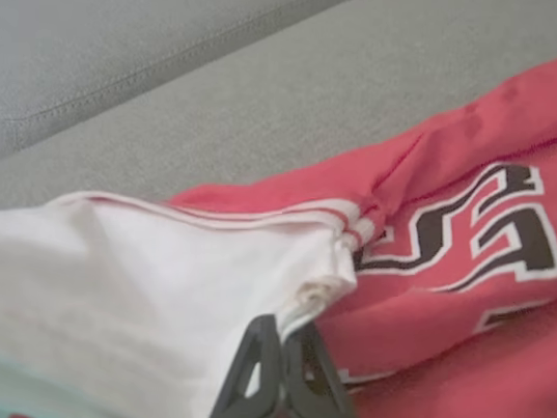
**Can you tell how far the point at (160,405) is from the camera (cm)?**
10.3 cm.

**Can you tell how far the point at (274,115) is from the camera (cm)?**
24.2 cm.

**Can you tell how far the point at (301,138) is from the camera (cm)?**
21.8 cm.

**Can you tell how far the point at (447,306) is from the camera (cm)?**
11.0 cm.

**Can you tell how far the point at (444,273) is from the camera (cm)?**
12.7 cm.

**Can you tell how far the point at (154,220) is from the camera (cm)?**
14.7 cm.

**For this image, determine the depth of the point at (189,158). Give it in cm.**
22.7 cm.

**The point at (447,306) from the point at (189,158), distance (cm)?**
14.6 cm.

